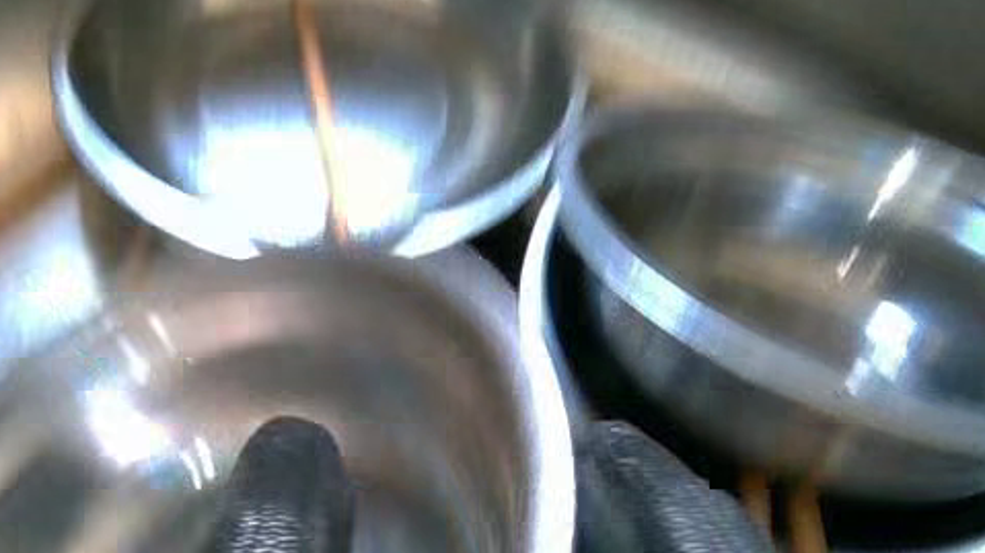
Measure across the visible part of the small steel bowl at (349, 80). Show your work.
Actual size ≈ 17.9 cm
Opposite edges: (54, 87), (578, 75)
Size in pixels = √((578 - 54)² + (87 - 75)²) = 524 px
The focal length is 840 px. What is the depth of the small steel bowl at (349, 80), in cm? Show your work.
Distance = focal length × actual size / size in pixels = 840 × 17.9 / 524 = 28.7 cm
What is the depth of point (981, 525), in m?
0.196
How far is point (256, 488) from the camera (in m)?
0.080
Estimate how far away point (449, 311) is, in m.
0.136
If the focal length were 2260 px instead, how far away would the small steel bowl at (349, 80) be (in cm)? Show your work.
Distance = focal length × actual size / size in pixels = 2260 × 17.9 / 524 = 77.2 cm
